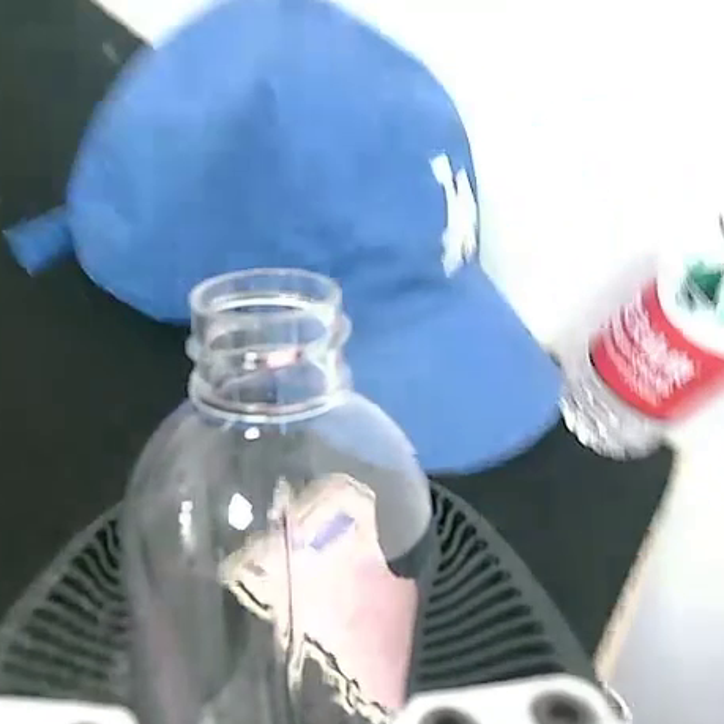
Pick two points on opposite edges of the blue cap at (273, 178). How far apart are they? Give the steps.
True size ≈ 19.7 cm
Endpoints: (114, 90), (513, 311)
Size in the image = √((513 − 114)² + (311 − 90)²) = 456 px
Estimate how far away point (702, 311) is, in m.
0.317
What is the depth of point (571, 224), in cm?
38.8
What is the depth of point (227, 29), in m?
0.253
